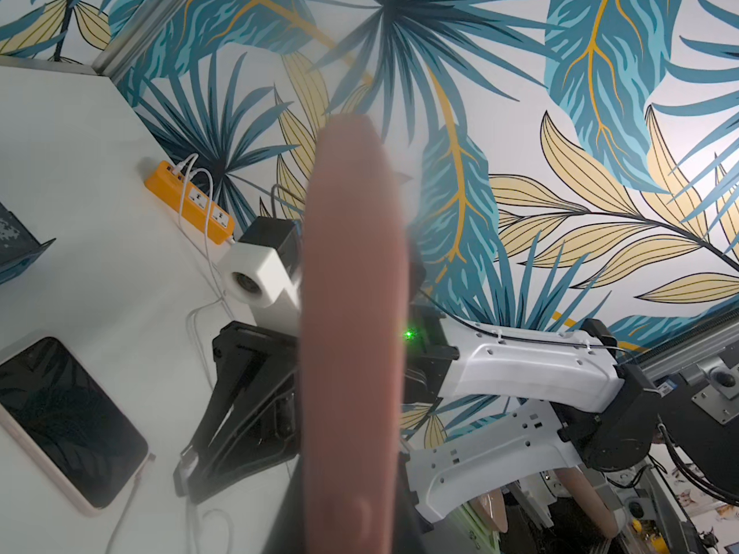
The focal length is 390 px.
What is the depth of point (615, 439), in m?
0.36
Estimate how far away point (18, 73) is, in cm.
53.3
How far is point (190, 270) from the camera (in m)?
0.60
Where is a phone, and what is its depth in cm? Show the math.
Pixel: (39, 390)
Edge pixels: (7, 357), (124, 486)
Size in the image = sqrt((124 - 7)**2 + (486 - 357)**2) = 174 px
Actual size ~ 14.8 cm
Depth = focal length * actual size / size in the image = 390 * 14.8 / 174 = 33.2 cm
